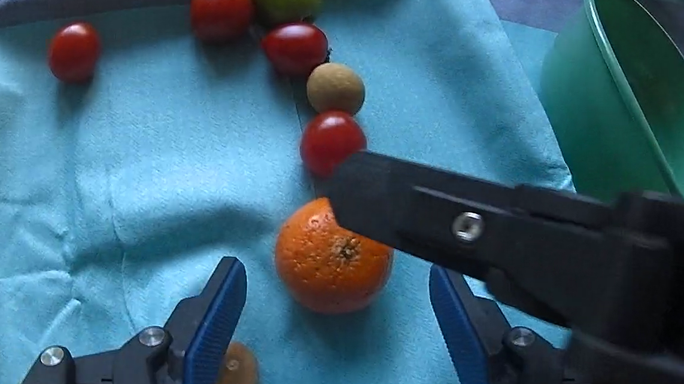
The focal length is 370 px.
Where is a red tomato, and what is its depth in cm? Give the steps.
Location: (332, 142)
Edges: (303, 161), (355, 120)
Size in pixels = sqrt((355 - 303)**2 + (161 - 120)**2) = 66 px
Actual size ~ 2.7 cm
Depth = focal length * actual size / size in pixels = 370 * 2.7 / 66 = 15.1 cm
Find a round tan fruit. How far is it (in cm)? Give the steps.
Location: (336, 87)
Edges: (306, 86), (365, 90)
Size in pixels = sqrt((365 - 306)**2 + (90 - 86)**2) = 59 px
Actual size ~ 2.6 cm
Depth = focal length * actual size / size in pixels = 370 * 2.6 / 59 = 16.3 cm
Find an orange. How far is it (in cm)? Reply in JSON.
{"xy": [334, 257], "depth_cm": 11.6}
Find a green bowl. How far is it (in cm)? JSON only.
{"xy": [635, 115], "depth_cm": 12.7}
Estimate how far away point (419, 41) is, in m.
0.199
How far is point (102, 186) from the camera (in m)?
0.130
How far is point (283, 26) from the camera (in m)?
0.163
